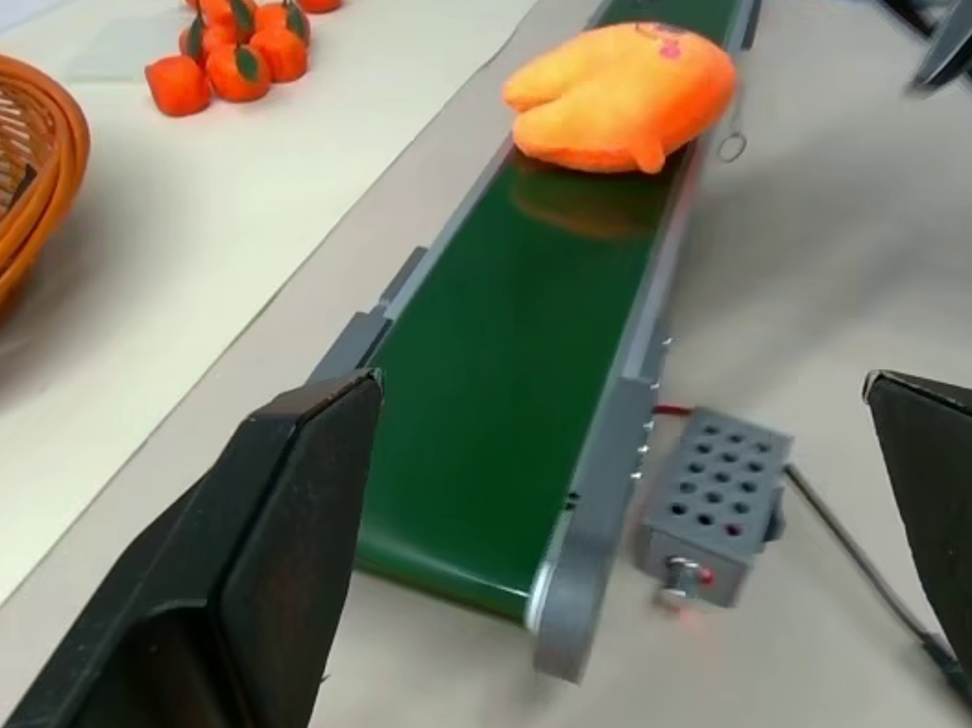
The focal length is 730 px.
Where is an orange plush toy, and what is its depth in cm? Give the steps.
Location: (621, 95)
Edge pixels: (503, 98), (730, 98)
Size in pixels = 730 - 503 = 227 px
Actual size: about 9.7 cm
Depth = focal length * actual size / size in pixels = 730 * 9.7 / 227 = 31.2 cm
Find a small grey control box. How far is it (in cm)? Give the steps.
Location: (714, 510)
Edge pixels: (656, 476), (778, 533)
Size in pixels = sqrt((778 - 656)^2 + (533 - 476)^2) = 135 px
Actual size: about 4.5 cm
Depth = focal length * actual size / size in pixels = 730 * 4.5 / 135 = 24.3 cm
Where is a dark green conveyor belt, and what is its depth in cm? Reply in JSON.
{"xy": [505, 405], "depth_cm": 22.2}
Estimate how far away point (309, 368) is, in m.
0.32
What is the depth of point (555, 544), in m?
0.19
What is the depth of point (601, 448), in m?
0.21
